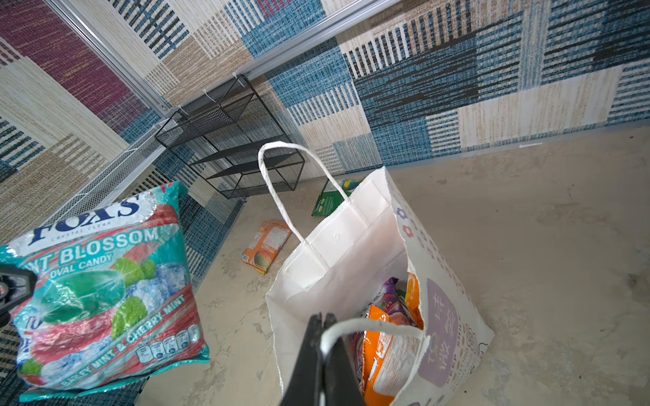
Question: How far is the green packet at <330, 198> from where the picture was taken?
(A) 35.0cm (B) 18.1cm (C) 67.6cm (D) 9.4cm
Answer: C

Question: Longest side of the orange snack packet at <260, 252> — how long?
(A) 14.8cm (B) 49.2cm (C) 8.1cm (D) 27.0cm
Answer: A

